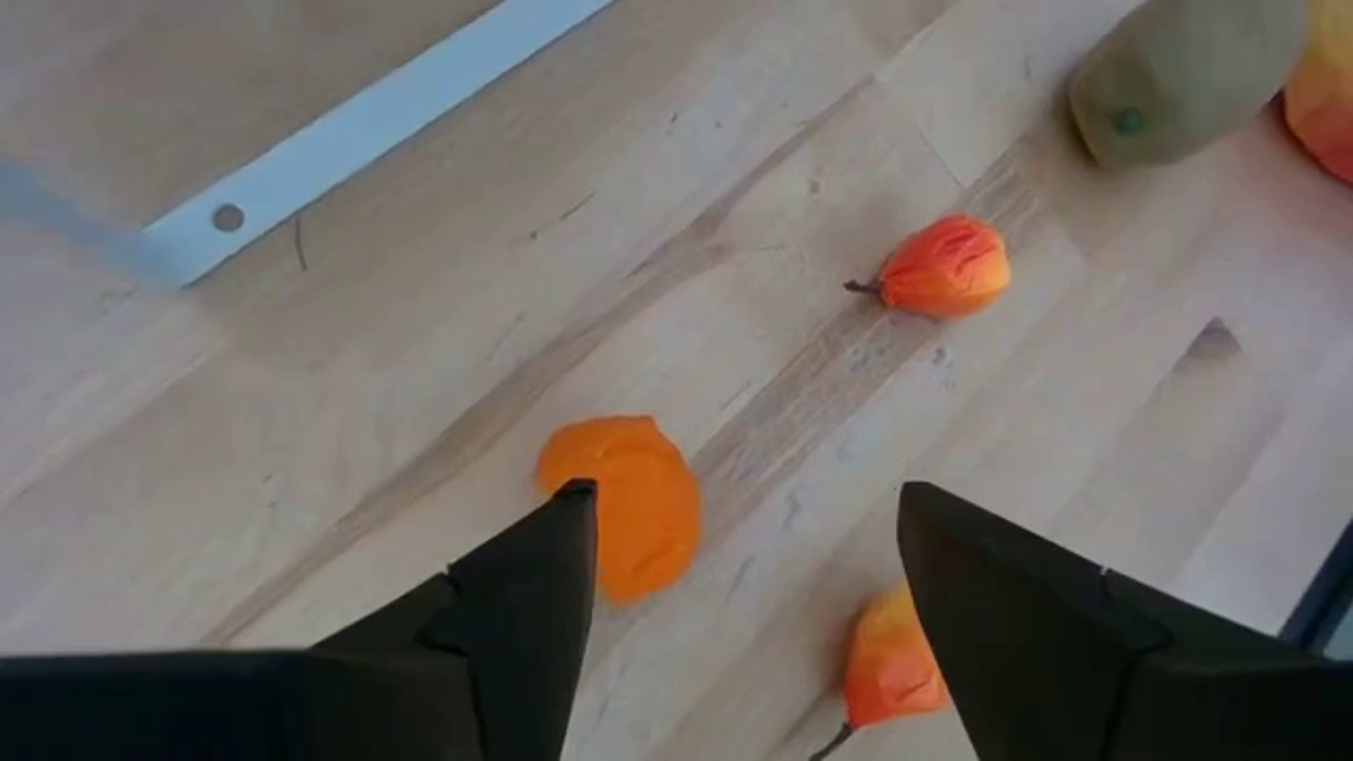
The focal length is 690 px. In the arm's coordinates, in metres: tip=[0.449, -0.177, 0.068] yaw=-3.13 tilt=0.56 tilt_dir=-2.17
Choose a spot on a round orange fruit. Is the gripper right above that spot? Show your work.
Round orange fruit: pixel (620, 508)
Going straight down, the gripper lands at: (675, 496)
Offset right in the picture ≈ -0.012 m
Offset up in the picture ≈ -0.002 m
Picture right, in the arm's axes = (cos(yaw), sin(yaw)) = (cos(-3.13), sin(-3.13)) = (-1.000, -0.012)
Picture up, in the arm's axes = (-sin(yaw), cos(yaw)) = (0.012, -1.000)
Move = offset right · picture right + offset up · picture up = -0.012 · (-1.000, -0.012) + (-0.002) · (0.012, -1.000) = (0.012, 0.002) m
New position = tip + move = (0.449, -0.177) + (0.012, 0.002) = (0.461, -0.175) m
Length of the move = √(0.012² + 0.002²) = 0.012 m
Lined up (within 0.02 m)? 0.012 < 0.02, so yes
